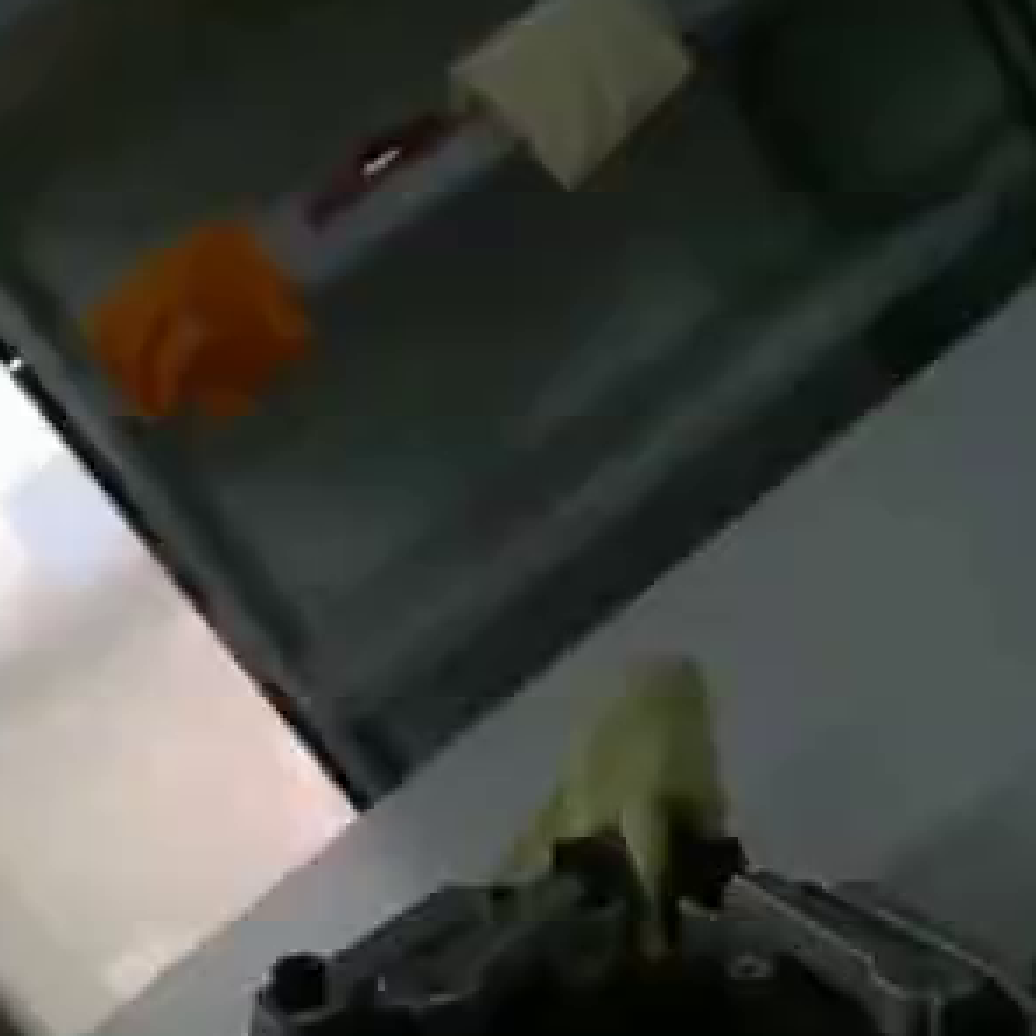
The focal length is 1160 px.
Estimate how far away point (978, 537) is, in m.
0.46
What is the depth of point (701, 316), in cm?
158.4
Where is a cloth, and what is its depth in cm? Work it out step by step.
Pixel: (582, 68)
Edges: (527, 12), (638, 124)
Apparent size = √((638 - 527)² + (124 - 12)²) = 158 px
True size ≈ 15.1 cm
Depth = focal length × true size / apparent size = 1160 × 15.1 / 158 = 110.9 cm
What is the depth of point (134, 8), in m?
1.21
